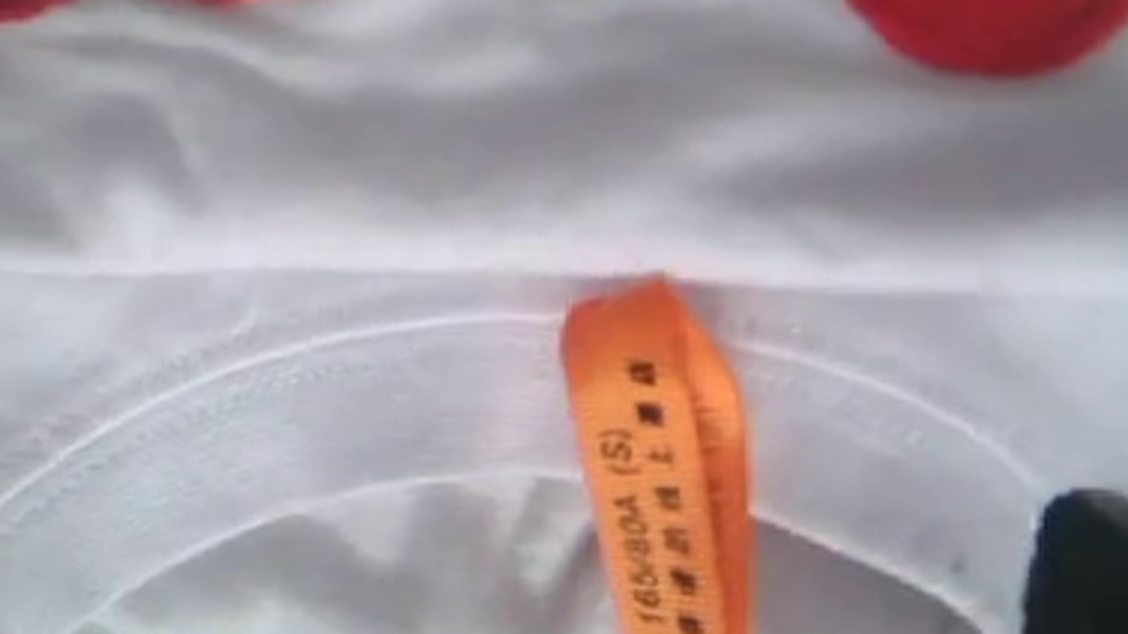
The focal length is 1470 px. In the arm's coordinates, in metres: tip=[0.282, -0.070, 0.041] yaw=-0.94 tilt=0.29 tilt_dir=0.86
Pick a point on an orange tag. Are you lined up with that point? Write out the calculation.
Orange tag: pixel (653, 384)
Where the gripper would land: (518, 423)
Offset right in the image ≈ 0.015 m
Offset up in the image ≈ 0.007 m
Image right, in the arm's axes = (cos(yaw), sin(yaw)) = (cos(-0.94), sin(-0.94)) = (0.590, -0.808)
Image up, in the arm's axes = (-sin(yaw), cos(yaw)) = (0.808, 0.590)
Move = offset right × image right + offset up × image up = 0.015 × (0.590, -0.808) + 0.007 × (0.808, 0.590) = (0.015, -0.008) m
Target = tip + move = (0.282, -0.070) + (0.015, -0.008) = (0.297, -0.078) m
Length of the move = √(0.015² + (-0.008)²) = 0.017 m
Lined up (within 0.02 m)? 0.017 < 0.02, so yes
